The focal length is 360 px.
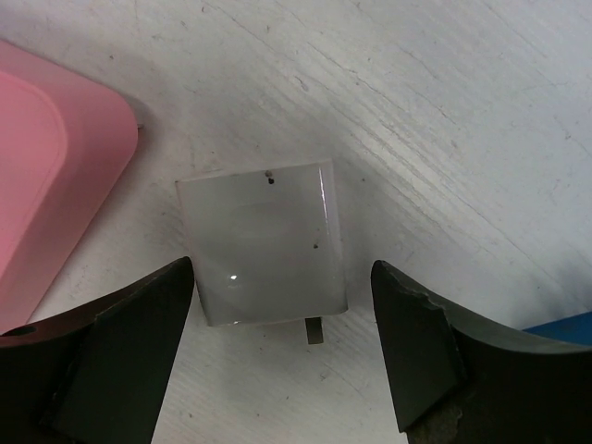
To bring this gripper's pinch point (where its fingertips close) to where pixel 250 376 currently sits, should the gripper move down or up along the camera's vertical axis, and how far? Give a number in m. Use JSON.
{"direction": "down", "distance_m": 0.054}

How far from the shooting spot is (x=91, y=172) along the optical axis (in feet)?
0.367

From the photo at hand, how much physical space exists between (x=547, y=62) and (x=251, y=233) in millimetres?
125

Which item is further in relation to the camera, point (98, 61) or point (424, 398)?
point (98, 61)

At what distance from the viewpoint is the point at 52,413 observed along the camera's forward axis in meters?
0.066

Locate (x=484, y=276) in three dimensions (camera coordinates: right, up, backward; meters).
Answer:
(0.080, -0.021, -0.153)

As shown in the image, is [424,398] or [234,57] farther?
[234,57]

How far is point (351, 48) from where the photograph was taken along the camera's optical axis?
134 mm

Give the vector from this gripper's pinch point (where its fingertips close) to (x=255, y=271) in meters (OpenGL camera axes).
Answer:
(-0.008, 0.001, 0.021)

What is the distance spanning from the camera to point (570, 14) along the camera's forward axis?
0.420 feet

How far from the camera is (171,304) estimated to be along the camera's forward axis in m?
0.125

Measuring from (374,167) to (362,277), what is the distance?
4.7cm

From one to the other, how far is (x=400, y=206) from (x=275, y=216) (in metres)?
0.055

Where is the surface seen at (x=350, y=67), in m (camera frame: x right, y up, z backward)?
(0.020, 0.060, -0.136)

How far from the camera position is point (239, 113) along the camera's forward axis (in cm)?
14.2

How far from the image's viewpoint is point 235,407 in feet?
0.576

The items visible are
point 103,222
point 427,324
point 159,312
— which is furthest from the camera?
point 103,222

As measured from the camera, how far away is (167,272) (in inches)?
4.89

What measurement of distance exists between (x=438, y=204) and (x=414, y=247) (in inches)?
0.79

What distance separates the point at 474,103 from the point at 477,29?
0.026 metres

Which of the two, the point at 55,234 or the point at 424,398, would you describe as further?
the point at 55,234

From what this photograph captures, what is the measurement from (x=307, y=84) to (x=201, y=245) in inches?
2.85

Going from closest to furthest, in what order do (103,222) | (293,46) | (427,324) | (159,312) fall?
(427,324) < (159,312) < (293,46) < (103,222)

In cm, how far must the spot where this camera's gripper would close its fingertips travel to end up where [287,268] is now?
2.2

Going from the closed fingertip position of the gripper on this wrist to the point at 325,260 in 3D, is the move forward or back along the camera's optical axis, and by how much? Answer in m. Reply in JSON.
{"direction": "back", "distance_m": 0.023}

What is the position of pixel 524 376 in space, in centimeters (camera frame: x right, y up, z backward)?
(3.2, -2.1, -5.0)

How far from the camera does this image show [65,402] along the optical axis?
68 mm
